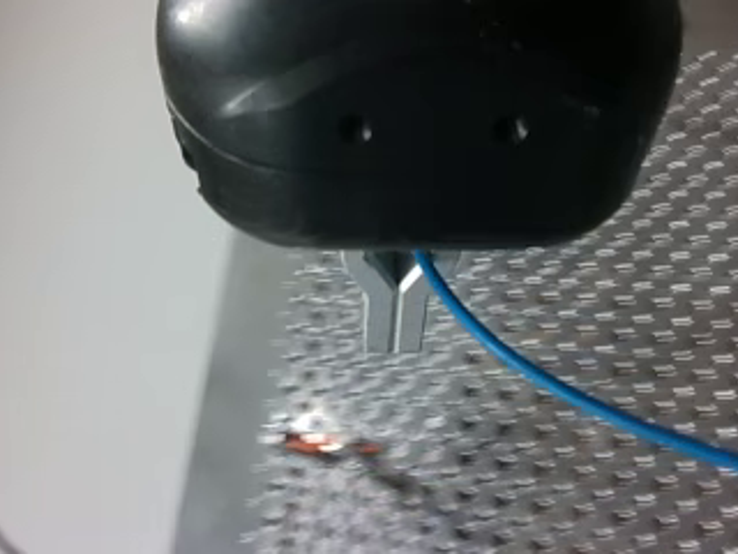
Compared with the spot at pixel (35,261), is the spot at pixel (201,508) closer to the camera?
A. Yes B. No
A.

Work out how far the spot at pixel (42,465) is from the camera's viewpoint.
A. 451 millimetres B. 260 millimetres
A.

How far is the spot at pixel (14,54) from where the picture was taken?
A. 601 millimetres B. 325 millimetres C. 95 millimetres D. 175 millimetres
A.

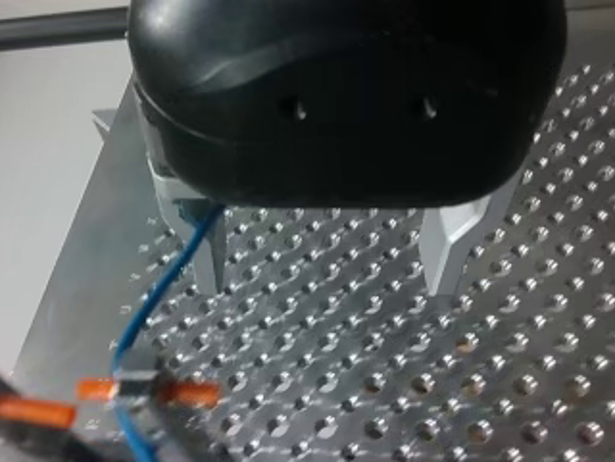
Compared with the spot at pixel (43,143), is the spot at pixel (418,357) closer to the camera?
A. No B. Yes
B.

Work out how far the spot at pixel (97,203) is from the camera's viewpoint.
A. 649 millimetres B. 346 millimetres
B.

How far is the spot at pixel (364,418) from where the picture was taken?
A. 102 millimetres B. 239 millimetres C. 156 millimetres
B.

